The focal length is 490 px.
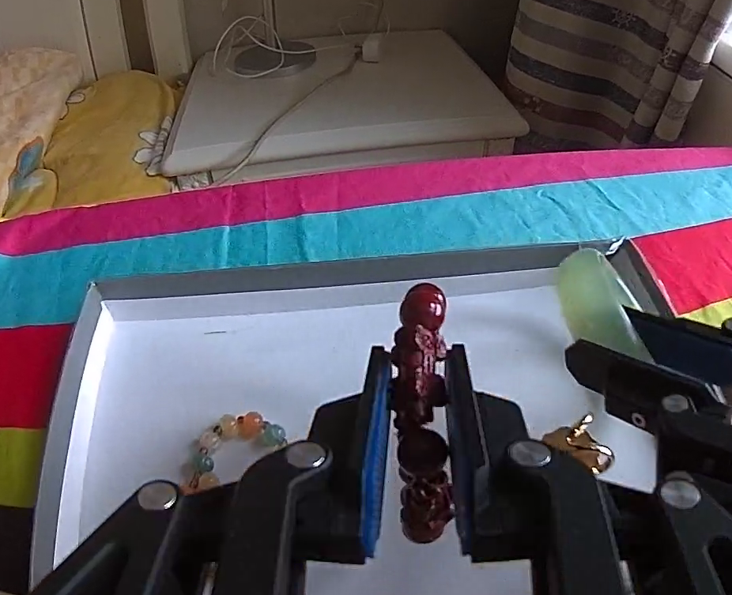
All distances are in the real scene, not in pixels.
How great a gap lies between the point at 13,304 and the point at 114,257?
7.8 cm

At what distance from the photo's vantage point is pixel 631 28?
0.573m

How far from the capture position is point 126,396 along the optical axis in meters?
0.216

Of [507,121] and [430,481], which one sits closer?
[430,481]

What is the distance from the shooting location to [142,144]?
650 mm

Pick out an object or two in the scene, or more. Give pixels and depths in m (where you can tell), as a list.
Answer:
- dark red bead bracelet [421,348]
- white nightstand [342,103]: 0.675 m
- pastel bead bracelet [232,446]
- white tray [232,355]: 0.232 m

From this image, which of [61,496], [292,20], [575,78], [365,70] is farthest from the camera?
[292,20]

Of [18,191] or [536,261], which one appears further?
[18,191]

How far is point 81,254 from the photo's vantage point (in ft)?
0.922

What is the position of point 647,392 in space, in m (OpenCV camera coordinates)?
(0.080, 0.029, 0.122)

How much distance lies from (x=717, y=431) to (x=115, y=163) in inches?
28.50

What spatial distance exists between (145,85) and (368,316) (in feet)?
2.448

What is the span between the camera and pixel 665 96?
1.606 ft

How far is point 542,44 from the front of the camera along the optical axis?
64.2 centimetres

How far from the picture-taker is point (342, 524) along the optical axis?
0.073 meters

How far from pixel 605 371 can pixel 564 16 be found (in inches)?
26.44

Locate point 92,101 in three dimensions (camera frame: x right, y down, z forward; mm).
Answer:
(-491, -323, 707)

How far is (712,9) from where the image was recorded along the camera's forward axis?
370 millimetres
